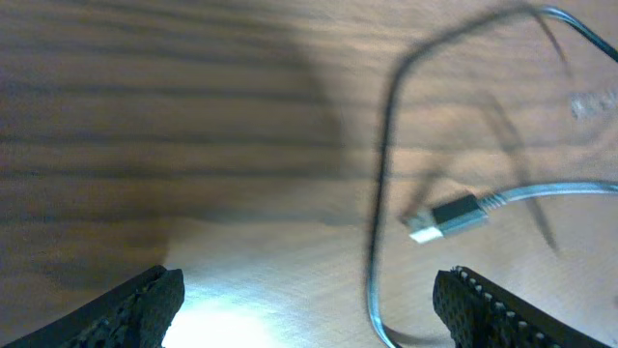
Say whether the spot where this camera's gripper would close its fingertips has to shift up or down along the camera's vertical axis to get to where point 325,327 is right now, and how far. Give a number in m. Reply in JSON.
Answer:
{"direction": "down", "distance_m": 0.033}

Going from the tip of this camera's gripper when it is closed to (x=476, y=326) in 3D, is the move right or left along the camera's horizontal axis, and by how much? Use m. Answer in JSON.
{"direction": "right", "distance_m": 0.038}

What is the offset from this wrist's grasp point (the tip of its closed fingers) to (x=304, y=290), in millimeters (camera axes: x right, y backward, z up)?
(-2, -37, -15)

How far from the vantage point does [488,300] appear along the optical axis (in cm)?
7.3

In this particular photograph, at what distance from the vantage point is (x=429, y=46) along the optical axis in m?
0.161

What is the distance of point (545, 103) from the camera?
0.213 meters

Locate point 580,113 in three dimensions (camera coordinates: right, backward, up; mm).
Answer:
(205, -236, 46)

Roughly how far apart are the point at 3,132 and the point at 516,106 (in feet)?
0.804

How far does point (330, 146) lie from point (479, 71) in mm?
111

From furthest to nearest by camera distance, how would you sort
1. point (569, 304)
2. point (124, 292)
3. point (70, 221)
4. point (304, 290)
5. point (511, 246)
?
1. point (569, 304)
2. point (511, 246)
3. point (304, 290)
4. point (70, 221)
5. point (124, 292)

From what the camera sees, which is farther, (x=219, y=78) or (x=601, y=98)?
(x=601, y=98)

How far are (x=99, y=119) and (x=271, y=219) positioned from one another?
0.067 meters

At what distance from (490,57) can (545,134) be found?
0.075m

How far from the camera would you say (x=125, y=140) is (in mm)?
100

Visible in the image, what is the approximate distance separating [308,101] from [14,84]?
9.3 cm

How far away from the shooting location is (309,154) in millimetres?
131

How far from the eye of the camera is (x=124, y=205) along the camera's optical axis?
10.1 cm

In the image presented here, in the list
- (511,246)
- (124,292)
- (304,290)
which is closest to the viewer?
(124,292)

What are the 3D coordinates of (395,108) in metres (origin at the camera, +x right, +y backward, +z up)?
(0.041, -0.152, 0.032)

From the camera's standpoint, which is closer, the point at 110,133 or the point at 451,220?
the point at 110,133

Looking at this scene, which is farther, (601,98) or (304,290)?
(601,98)

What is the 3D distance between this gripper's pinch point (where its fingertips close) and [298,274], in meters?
0.036

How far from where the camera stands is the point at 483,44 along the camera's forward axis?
0.597 feet

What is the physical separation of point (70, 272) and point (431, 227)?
145 millimetres

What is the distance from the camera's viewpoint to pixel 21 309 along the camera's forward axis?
0.294ft

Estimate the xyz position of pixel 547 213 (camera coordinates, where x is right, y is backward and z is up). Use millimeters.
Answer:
(165, -217, -27)

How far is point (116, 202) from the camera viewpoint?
0.327 feet
